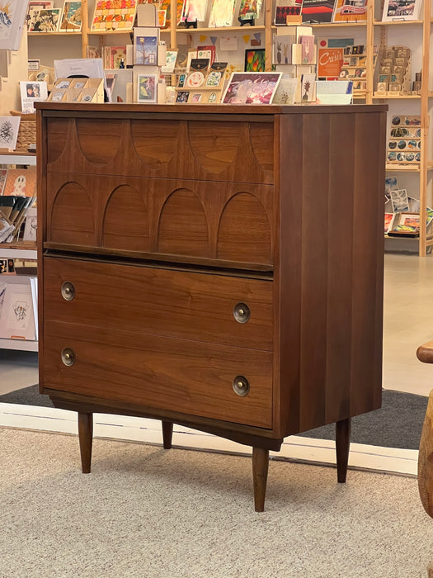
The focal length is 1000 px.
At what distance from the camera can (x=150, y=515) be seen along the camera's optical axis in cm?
269

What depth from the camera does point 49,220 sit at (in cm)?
298

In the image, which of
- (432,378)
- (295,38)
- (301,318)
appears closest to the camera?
(301,318)

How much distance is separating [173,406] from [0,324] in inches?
87.9

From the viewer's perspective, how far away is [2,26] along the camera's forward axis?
480 cm

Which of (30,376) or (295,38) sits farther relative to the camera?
(295,38)

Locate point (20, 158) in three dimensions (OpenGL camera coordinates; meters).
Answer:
(-0.92, 0.61, -4.69)

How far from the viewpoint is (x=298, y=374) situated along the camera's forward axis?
2604 mm

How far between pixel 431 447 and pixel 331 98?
4601mm

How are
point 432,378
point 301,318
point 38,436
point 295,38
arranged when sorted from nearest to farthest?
1. point 301,318
2. point 38,436
3. point 432,378
4. point 295,38

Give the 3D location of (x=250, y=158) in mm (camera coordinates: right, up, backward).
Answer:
(86, 331, -2545)

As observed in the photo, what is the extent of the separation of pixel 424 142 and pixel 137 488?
6.03 m

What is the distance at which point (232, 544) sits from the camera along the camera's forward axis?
2.49m

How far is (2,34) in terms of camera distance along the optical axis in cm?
480

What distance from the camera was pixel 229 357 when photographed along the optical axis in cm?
263

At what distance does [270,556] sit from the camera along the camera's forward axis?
2.42 metres

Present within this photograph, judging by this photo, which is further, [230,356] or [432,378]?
[432,378]

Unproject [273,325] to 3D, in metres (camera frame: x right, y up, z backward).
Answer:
(0.14, -0.09, -2.55)

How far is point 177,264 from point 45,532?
79cm

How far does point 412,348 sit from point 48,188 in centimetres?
252

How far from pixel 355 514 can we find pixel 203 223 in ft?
2.88

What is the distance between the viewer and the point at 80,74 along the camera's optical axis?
15.8 feet
